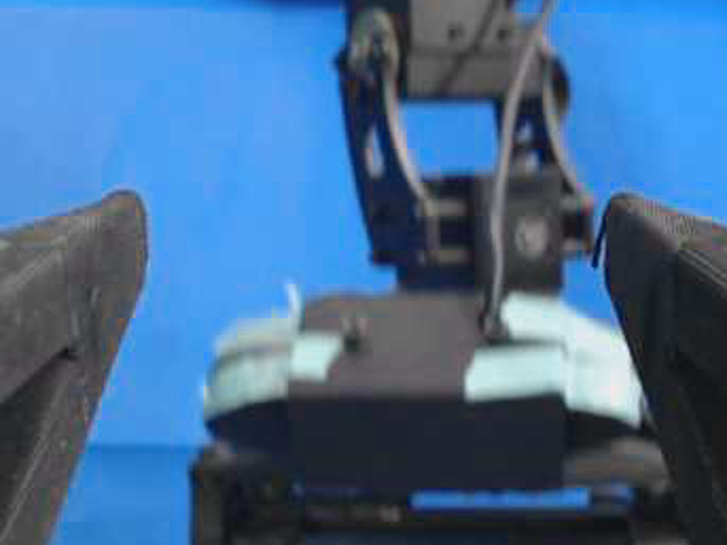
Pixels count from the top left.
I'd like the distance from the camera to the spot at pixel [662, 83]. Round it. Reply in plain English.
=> Measured from the camera, the spot at pixel [662, 83] is 64 centimeters away.
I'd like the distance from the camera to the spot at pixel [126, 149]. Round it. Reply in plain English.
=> Measured from the camera, the spot at pixel [126, 149] is 60 centimeters away.
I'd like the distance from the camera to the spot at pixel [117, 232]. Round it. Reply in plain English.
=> Measured from the camera, the spot at pixel [117, 232] is 15 centimeters away.
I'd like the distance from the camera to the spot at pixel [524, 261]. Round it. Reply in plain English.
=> Measured from the camera, the spot at pixel [524, 261] is 33 centimeters away.
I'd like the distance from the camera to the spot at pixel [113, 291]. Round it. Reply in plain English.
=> Measured from the camera, the spot at pixel [113, 291] is 15 centimeters away.
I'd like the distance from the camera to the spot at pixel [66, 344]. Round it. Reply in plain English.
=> Measured from the camera, the spot at pixel [66, 344] is 14 centimeters away.
